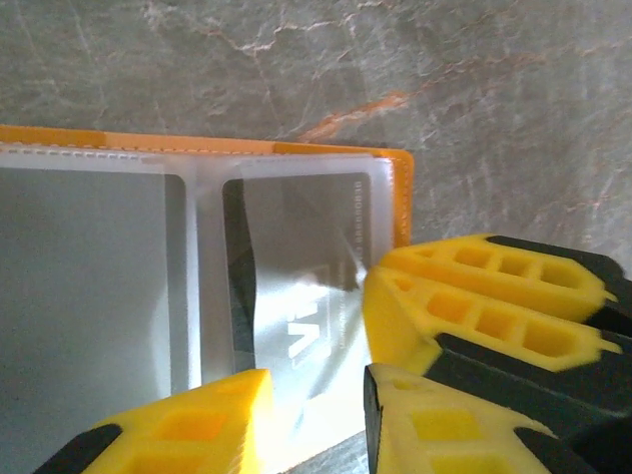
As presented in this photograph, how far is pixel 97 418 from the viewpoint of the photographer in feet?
0.301

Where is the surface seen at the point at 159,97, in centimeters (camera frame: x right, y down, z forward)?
(-3.8, -3.4, 9.6)

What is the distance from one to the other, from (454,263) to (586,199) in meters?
0.191

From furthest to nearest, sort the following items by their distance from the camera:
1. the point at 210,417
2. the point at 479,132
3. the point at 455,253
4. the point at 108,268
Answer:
the point at 479,132 → the point at 455,253 → the point at 108,268 → the point at 210,417

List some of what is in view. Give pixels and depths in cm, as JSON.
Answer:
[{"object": "dark card", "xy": [296, 249], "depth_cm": 11.9}]

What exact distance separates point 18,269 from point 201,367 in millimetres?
49

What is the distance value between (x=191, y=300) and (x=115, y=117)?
0.158 feet

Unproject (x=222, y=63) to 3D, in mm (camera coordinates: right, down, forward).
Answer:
(-25, -46, 105)

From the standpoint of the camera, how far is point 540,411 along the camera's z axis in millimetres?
83

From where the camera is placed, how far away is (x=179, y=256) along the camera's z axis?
0.328 ft

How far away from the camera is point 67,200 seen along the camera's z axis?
8.6 centimetres

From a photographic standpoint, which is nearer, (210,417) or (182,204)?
(210,417)

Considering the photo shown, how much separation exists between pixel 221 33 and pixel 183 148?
0.033 metres

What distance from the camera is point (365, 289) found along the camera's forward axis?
131 millimetres

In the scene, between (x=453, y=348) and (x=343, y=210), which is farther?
(x=343, y=210)

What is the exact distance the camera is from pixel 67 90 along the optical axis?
85 mm

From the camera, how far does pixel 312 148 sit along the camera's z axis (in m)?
0.124

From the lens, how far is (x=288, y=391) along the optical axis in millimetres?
124
